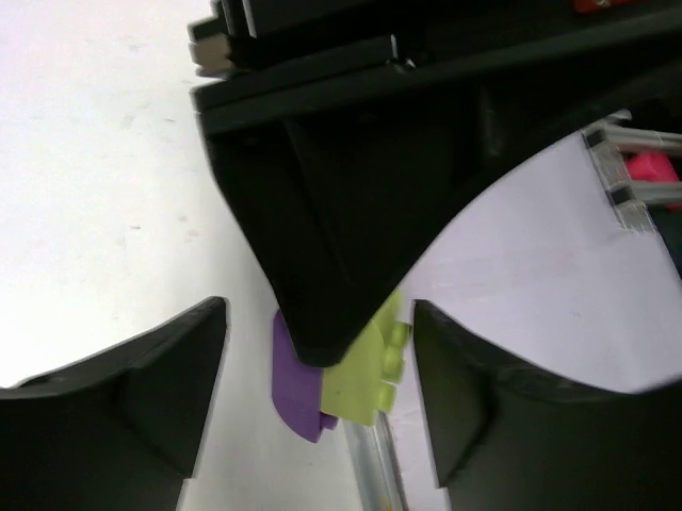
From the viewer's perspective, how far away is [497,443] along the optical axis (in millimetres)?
73

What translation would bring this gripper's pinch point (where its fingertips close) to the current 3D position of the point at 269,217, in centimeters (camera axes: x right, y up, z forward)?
(-1.1, 2.8, -4.0)

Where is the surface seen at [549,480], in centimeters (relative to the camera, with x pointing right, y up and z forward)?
(3.2, -3.2, 6.0)

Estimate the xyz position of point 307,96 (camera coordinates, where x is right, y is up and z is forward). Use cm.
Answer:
(-0.5, 3.3, 8.4)

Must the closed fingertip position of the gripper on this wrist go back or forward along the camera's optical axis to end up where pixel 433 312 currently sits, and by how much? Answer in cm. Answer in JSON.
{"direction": "back", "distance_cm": 2.3}

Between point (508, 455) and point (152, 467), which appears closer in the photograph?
point (508, 455)

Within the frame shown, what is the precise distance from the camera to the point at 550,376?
0.261 feet

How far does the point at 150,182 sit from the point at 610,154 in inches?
28.31

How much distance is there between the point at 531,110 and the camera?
74mm

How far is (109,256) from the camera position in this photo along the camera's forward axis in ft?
1.065

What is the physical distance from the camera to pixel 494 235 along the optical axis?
52.0 cm

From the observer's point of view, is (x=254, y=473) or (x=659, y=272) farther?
(x=659, y=272)

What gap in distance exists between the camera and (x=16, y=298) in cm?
28.9

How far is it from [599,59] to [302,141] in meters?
0.057

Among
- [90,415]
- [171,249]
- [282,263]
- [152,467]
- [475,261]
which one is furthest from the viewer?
[475,261]

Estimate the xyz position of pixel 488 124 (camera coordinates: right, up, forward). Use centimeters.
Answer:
(2.9, 2.5, 7.7)

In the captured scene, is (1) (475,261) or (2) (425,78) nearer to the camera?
(2) (425,78)

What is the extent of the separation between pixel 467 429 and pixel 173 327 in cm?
7.7

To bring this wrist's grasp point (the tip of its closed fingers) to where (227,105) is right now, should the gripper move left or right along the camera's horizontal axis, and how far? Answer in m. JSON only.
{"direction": "left", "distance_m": 0.017}

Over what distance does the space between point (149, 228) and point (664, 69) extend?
0.346m

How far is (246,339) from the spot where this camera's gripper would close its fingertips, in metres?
0.215

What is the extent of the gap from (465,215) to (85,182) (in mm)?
401

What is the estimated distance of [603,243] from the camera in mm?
622

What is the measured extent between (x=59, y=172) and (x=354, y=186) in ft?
1.071

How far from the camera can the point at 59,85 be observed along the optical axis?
0.353 metres

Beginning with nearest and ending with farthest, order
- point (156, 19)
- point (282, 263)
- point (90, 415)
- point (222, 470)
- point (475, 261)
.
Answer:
point (90, 415) → point (282, 263) → point (222, 470) → point (156, 19) → point (475, 261)

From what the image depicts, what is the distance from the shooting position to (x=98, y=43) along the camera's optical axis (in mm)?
382
